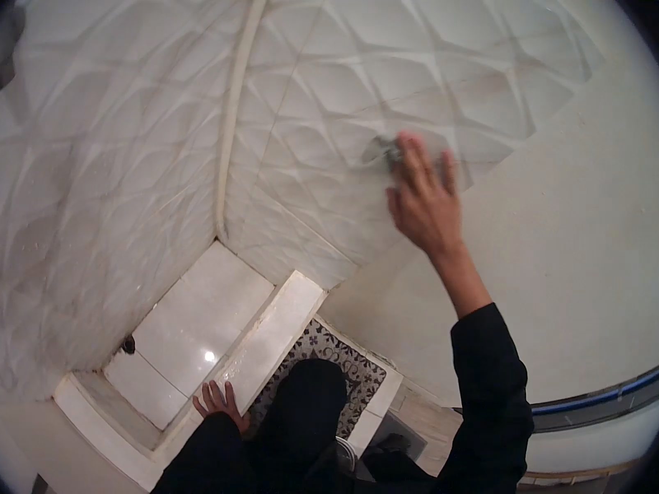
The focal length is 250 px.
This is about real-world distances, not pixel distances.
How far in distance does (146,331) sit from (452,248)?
83.6 cm

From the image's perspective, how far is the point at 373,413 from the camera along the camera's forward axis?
0.777 m

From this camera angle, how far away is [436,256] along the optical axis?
0.328 metres

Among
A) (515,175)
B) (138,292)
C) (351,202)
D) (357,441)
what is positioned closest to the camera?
(515,175)

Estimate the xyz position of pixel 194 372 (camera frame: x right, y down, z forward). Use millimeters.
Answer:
(-397, 380, 615)

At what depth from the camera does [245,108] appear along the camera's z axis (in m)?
0.387

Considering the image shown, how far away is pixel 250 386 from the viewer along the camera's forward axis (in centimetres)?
50.7

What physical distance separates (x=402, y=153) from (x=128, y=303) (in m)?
0.696

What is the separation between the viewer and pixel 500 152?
250mm

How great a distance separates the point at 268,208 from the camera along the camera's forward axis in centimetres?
56.7

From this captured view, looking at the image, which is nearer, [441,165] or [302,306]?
[441,165]

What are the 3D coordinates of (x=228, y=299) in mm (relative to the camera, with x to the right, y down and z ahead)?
(-328, 174, 772)

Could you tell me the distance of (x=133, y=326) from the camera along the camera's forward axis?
0.576m

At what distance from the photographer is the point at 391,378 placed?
0.868 metres

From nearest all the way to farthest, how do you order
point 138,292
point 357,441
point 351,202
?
1. point 351,202
2. point 138,292
3. point 357,441

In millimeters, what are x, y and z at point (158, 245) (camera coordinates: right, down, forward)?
(-394, -4, 491)

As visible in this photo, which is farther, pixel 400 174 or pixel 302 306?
pixel 302 306

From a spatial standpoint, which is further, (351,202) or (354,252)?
(354,252)

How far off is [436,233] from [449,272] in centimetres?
5.6

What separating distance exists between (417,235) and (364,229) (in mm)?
148

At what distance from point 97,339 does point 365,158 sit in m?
0.709

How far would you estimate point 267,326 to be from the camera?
23.12 inches

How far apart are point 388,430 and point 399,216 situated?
961mm
